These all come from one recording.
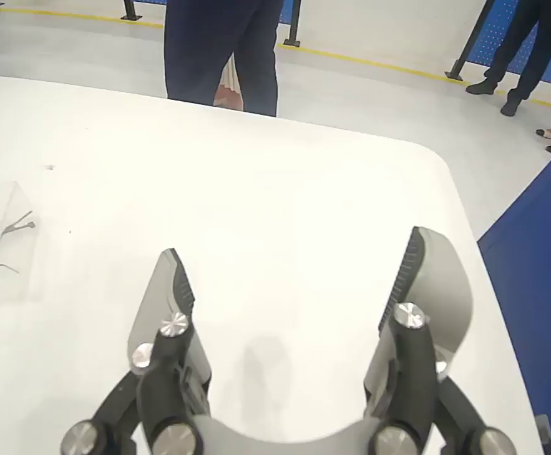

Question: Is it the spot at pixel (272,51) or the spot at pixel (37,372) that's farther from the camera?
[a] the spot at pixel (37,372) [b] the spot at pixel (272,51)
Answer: b

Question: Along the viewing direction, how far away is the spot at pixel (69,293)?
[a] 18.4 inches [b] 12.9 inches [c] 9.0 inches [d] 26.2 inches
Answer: c

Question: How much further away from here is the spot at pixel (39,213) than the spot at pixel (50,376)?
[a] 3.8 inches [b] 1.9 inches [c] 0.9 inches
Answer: a

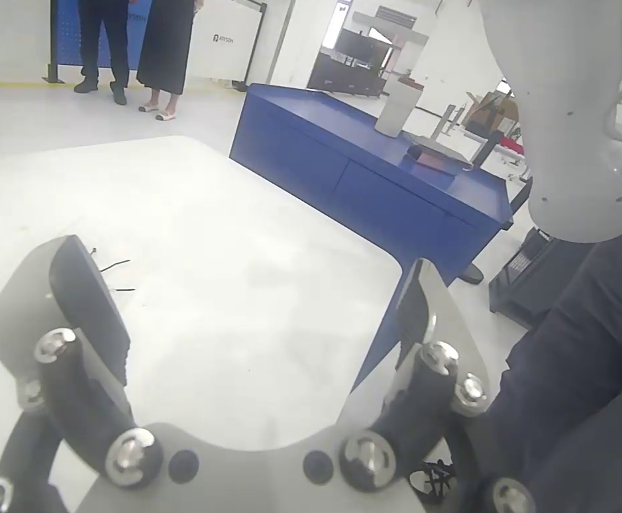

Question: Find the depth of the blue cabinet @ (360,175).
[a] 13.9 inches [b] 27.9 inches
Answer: b

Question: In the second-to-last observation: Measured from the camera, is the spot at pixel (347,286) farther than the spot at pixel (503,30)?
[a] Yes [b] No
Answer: b

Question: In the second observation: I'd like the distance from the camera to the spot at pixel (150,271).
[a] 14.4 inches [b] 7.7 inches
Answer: a

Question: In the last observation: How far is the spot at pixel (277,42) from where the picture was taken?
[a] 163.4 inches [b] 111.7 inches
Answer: a

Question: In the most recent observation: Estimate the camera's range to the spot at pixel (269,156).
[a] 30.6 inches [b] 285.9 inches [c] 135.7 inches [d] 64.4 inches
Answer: a

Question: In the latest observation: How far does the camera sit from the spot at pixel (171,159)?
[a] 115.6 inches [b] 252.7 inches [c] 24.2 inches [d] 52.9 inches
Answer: c

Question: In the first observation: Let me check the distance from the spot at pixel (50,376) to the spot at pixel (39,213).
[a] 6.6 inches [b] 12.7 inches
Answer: a

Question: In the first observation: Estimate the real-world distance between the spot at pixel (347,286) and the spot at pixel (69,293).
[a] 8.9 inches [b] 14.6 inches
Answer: a

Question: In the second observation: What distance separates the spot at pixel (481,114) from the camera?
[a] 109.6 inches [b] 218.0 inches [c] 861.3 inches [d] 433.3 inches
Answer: a

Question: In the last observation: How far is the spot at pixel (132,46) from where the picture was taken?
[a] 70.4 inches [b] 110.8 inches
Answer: b

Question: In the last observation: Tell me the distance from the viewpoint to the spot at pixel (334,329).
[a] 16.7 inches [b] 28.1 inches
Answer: a

